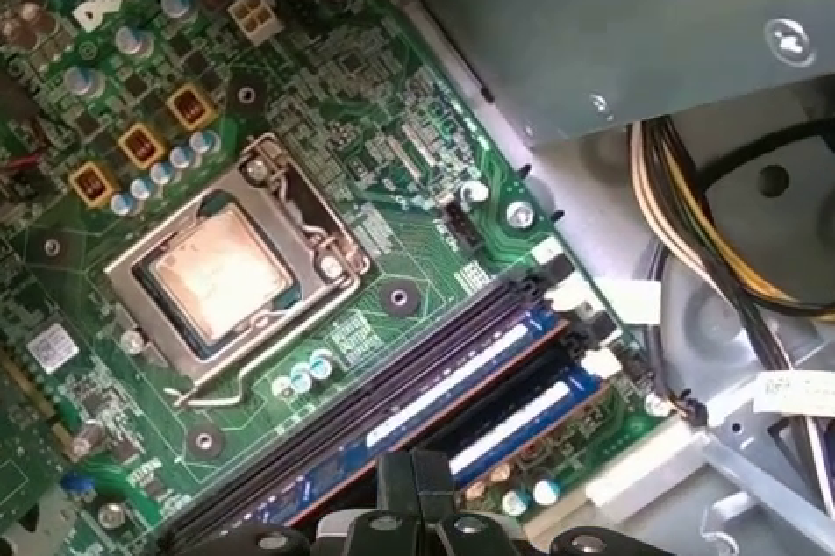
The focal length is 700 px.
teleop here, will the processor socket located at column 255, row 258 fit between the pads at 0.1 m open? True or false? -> true
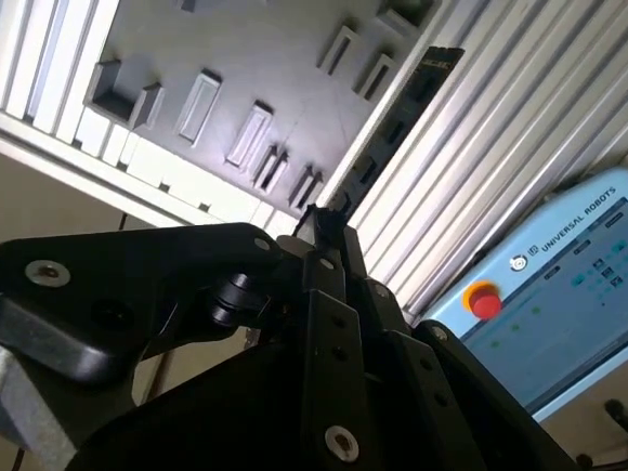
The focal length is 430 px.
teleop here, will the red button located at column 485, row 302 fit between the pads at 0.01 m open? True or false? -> false
